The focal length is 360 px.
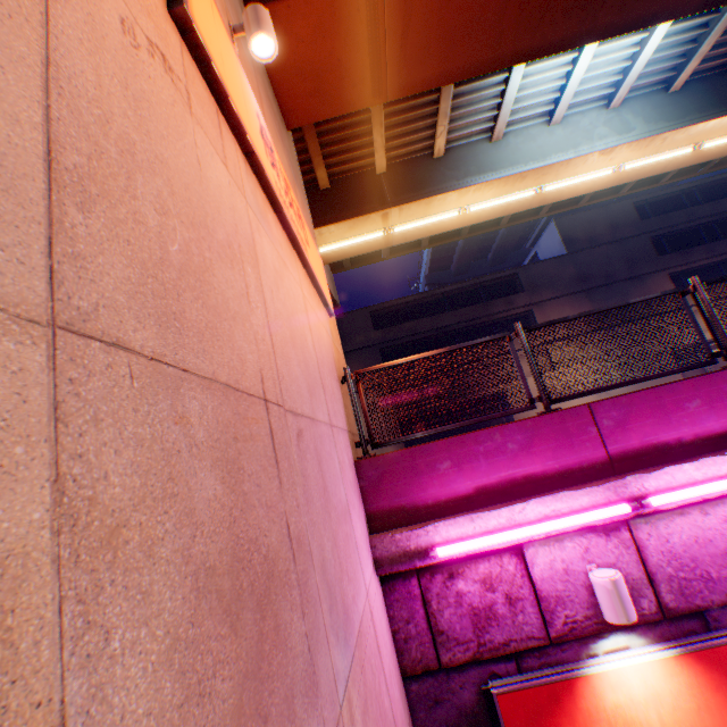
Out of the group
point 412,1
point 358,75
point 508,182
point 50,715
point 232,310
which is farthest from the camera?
point 508,182

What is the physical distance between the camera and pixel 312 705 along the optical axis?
4.81 ft

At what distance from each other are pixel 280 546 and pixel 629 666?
4.34 meters

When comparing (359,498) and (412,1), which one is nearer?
(359,498)

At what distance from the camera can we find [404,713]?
354 cm

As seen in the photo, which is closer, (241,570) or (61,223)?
(61,223)

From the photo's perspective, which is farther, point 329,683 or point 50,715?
point 329,683

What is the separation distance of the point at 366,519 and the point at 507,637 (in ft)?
6.26

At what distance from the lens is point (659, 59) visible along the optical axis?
990 centimetres

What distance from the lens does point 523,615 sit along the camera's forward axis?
3.94 meters

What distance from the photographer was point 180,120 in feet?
5.47

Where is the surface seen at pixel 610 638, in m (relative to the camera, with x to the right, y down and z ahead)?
(2.62, 2.92, 3.85)

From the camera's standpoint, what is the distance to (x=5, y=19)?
793 mm

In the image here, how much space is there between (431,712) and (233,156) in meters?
5.53

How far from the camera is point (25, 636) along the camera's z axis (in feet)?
1.74

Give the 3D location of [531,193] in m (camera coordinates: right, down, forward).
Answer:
(5.26, -5.34, 11.42)

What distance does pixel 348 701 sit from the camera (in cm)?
192

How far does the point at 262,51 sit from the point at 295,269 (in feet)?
7.28

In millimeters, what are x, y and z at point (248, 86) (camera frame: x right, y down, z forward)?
(-1038, -2491, 3273)

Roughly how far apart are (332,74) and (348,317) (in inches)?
810

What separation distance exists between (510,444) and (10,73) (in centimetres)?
471

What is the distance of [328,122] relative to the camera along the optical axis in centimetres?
928

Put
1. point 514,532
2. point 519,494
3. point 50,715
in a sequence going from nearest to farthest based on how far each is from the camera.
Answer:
point 50,715 < point 514,532 < point 519,494
